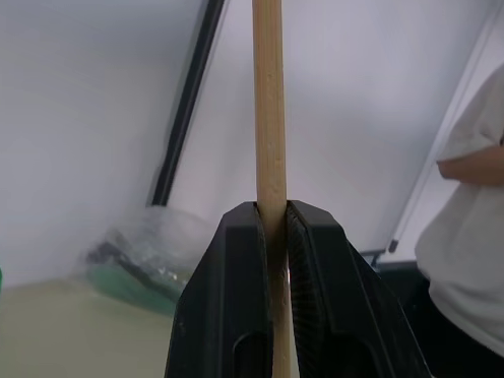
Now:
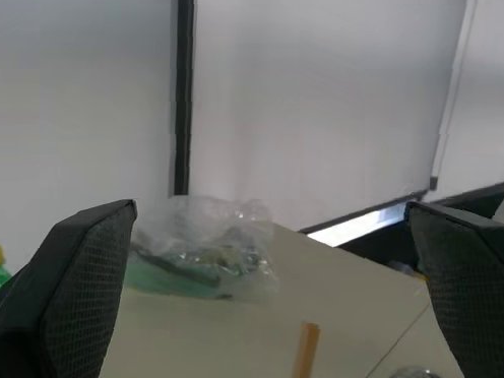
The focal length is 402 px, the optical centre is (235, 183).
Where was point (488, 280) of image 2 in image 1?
on the gripper
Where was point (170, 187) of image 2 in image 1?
[149, 196]
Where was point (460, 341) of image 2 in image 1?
on the gripper
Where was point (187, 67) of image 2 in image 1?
[196, 84]
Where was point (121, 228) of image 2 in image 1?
on the gripper
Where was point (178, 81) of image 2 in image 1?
[184, 95]
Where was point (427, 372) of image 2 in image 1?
out of view
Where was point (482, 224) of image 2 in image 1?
on the gripper
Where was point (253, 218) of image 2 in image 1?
hidden
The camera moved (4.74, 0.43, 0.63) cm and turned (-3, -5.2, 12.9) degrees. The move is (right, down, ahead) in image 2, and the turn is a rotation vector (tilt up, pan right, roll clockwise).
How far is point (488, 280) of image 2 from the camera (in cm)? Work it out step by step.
In image 1: it moves with the camera, so can't triangulate
Estimated depth ≈ 7.2 cm
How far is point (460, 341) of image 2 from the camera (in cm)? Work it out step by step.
In image 1: it moves with the camera, so can't triangulate
Estimated depth ≈ 8.0 cm
